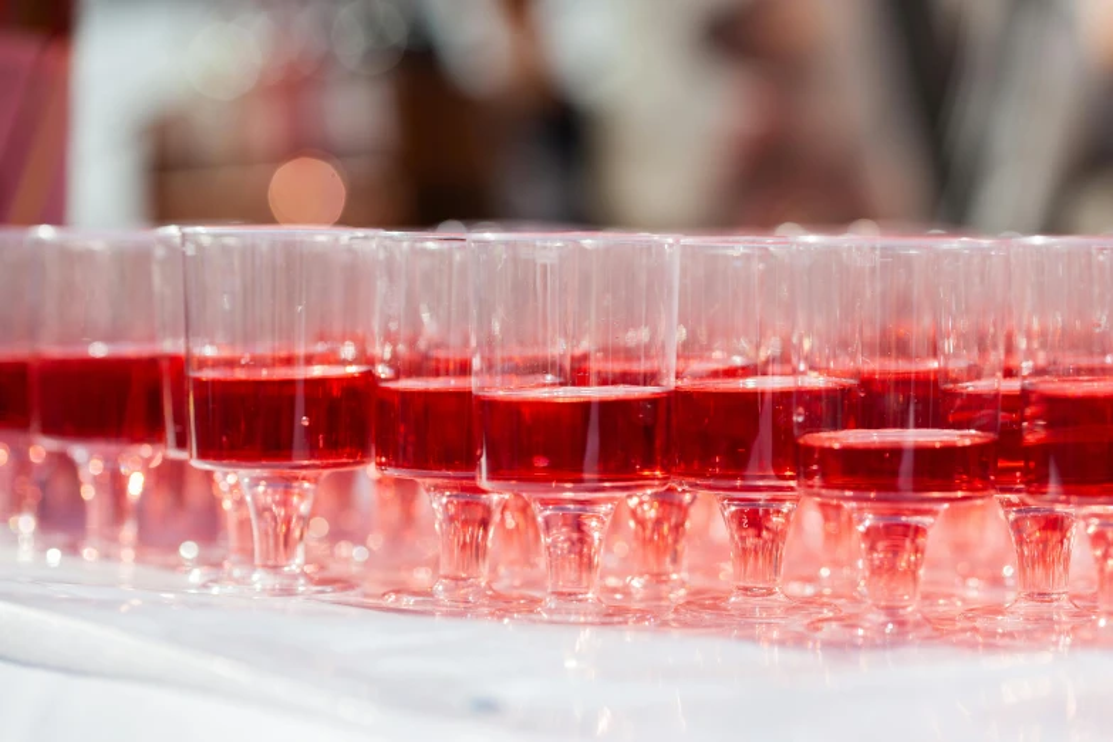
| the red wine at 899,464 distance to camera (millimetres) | 688 |
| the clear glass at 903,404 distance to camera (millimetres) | 706 |
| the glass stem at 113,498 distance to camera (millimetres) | 891 |
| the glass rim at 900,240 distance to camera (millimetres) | 709 |
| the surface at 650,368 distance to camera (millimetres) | 721 |
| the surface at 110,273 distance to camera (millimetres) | 879 |
